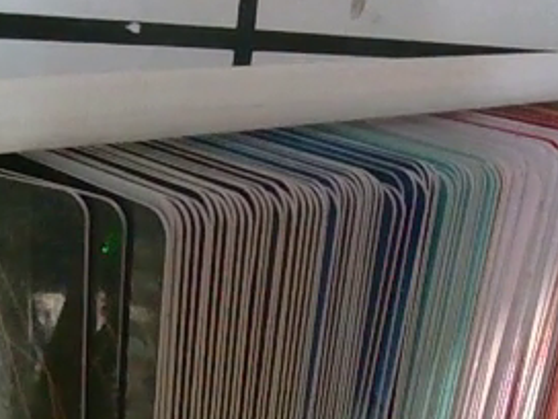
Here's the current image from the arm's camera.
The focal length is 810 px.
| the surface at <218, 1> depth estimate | 14.4 centimetres |
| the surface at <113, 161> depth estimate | 9.8 centimetres |
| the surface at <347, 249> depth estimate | 10.1 centimetres |
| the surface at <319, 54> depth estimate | 15.9 centimetres |
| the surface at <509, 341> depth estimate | 12.7 centimetres |
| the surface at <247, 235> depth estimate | 9.2 centimetres |
